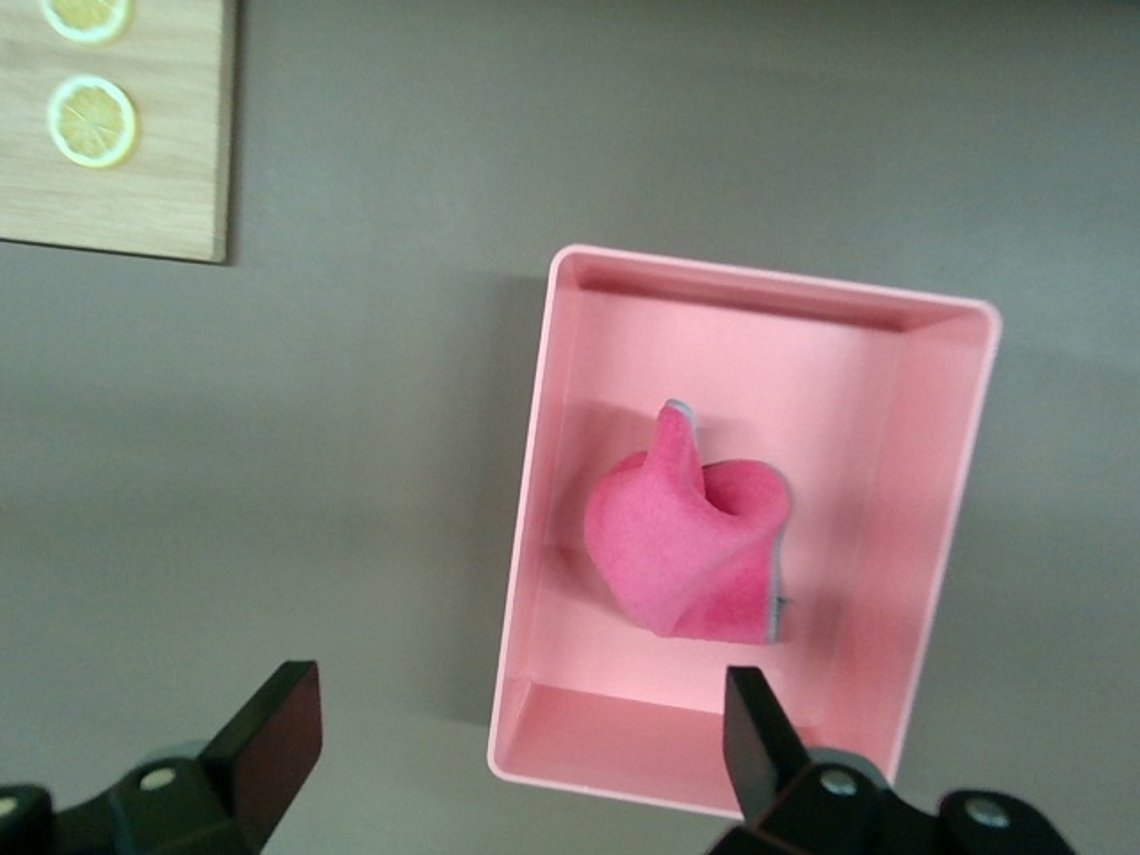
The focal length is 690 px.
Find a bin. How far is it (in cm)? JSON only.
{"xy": [927, 517], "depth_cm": 41.0}
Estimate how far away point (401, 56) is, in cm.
45.9
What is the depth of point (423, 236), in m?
0.476
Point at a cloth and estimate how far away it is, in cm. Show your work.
Pixel: (686, 544)
Edge pixels: (587, 509), (783, 532)
Size in pixels = √((783 − 587)² + (532 − 509)²) = 197 px
Actual size ≈ 13.2 cm
Depth = focal length × actual size / size in pixels = 690 × 13.2 / 197 = 46.2 cm
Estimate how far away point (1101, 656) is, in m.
0.488
